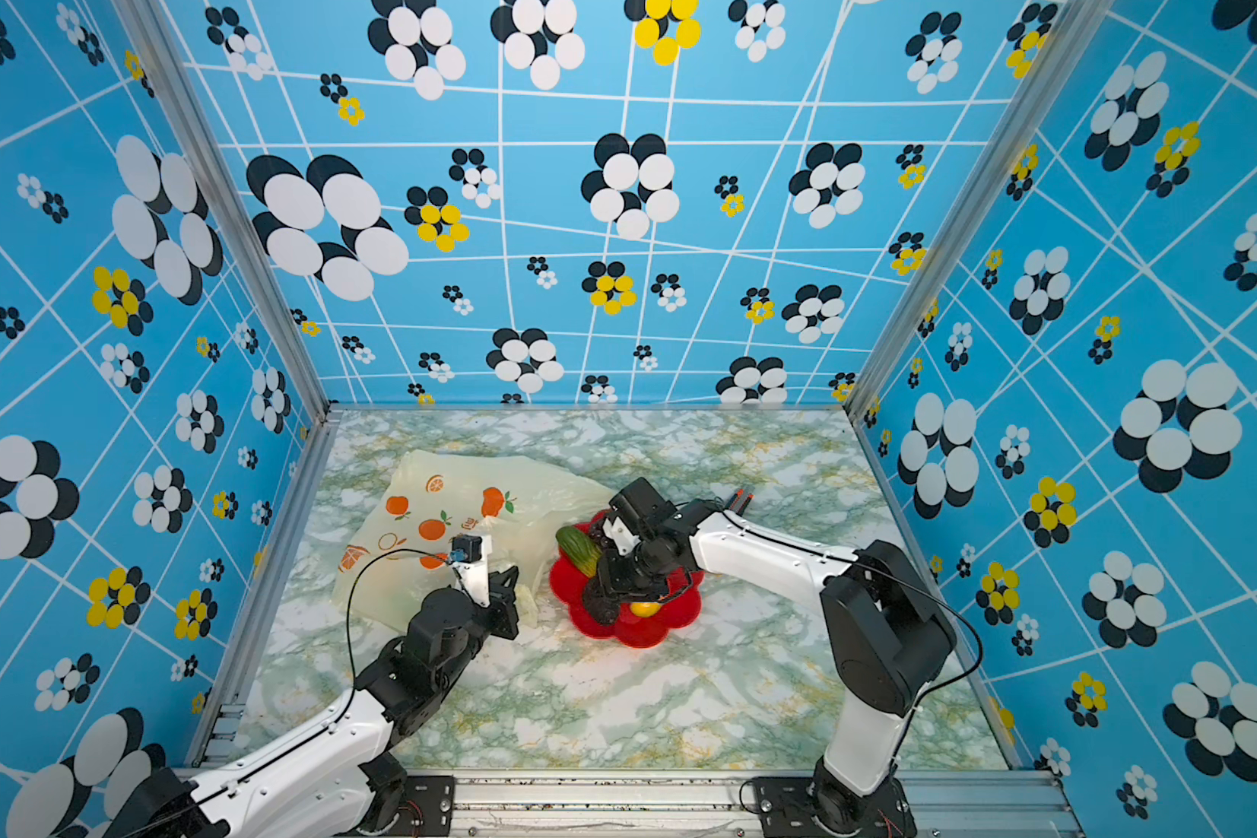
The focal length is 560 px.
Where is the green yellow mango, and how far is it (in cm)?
(576, 546), 92.4 cm
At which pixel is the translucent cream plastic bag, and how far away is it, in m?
(405, 509), 0.997 m
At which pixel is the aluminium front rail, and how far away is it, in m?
(458, 817), 0.754 m
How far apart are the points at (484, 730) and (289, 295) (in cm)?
83.8
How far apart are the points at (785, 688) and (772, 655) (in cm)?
5.1
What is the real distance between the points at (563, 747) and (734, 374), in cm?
81.5
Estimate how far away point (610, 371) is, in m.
1.208
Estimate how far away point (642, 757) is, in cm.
79.7
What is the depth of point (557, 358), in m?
1.186
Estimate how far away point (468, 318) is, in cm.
110.1
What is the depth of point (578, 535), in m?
0.936
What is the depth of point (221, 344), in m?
0.925
